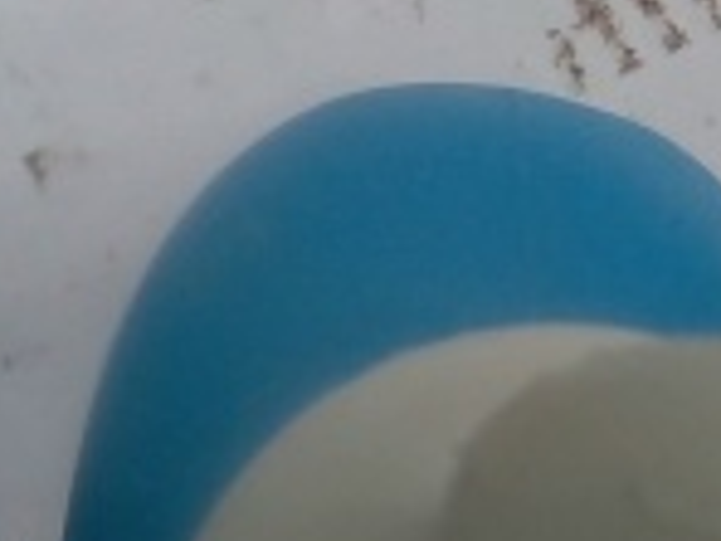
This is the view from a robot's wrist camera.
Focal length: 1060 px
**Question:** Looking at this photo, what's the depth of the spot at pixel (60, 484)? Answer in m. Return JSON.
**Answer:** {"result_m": 0.222}

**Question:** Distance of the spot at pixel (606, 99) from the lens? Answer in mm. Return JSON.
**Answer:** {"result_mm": 236}

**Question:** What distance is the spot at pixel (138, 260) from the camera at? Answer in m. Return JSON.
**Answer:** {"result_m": 0.228}

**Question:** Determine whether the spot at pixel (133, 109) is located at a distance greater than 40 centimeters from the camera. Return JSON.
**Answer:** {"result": false}

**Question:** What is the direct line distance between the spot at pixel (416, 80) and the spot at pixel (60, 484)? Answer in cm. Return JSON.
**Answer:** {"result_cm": 11.6}

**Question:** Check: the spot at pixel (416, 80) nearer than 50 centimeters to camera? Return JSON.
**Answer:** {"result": true}

